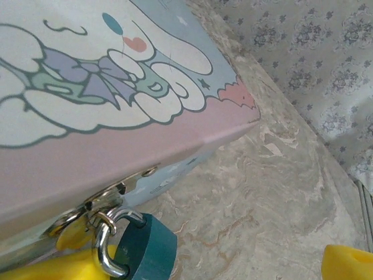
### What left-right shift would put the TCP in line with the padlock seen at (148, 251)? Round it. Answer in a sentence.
The side offset from the fingertips to the padlock seen at (148, 251) works out to 0.02 meters left.

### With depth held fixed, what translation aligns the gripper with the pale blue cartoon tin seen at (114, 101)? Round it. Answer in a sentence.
Aiming the tool tip at the pale blue cartoon tin seen at (114, 101) without moving forward requires 0.02 meters left and 0.06 meters up.

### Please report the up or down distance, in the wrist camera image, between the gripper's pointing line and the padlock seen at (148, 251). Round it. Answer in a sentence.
The up/down offset of the padlock seen at (148, 251) from the tool axis, in the gripper's own frame, is 0.01 meters up.

